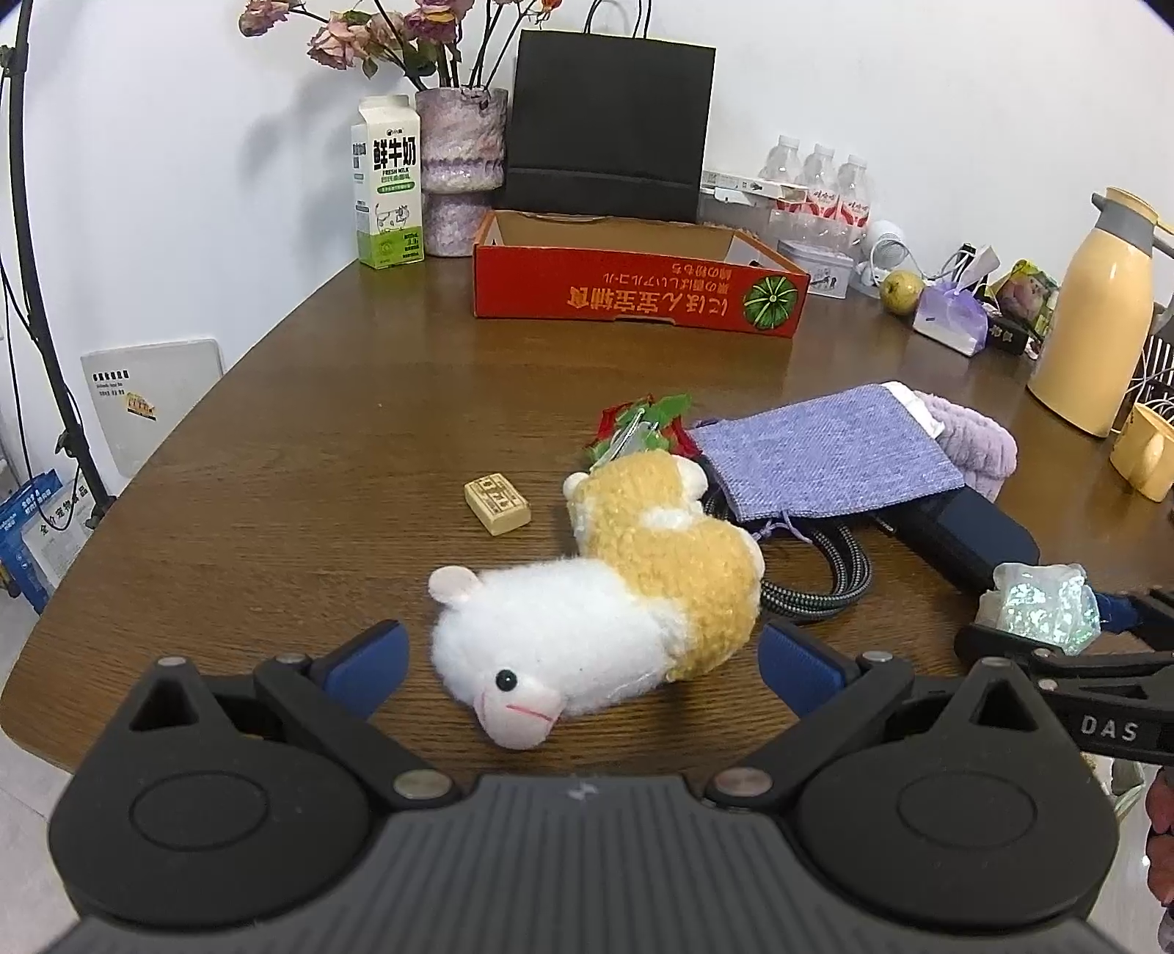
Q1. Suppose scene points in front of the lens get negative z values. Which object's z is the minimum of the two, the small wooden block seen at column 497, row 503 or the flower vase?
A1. the flower vase

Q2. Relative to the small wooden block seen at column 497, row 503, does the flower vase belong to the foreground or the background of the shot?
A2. the background

